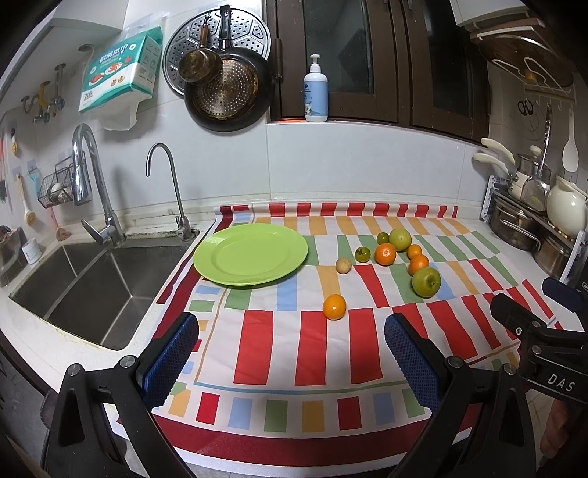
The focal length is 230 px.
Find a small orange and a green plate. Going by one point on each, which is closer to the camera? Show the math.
Small orange: at (419, 261), depth ≈ 34.6 cm
Green plate: at (246, 254), depth ≈ 43.7 cm
Comparison: 34.6 < 43.7
Answer: small orange
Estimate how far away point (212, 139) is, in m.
0.51
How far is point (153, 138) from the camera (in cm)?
49.5
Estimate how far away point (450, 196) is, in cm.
57.1
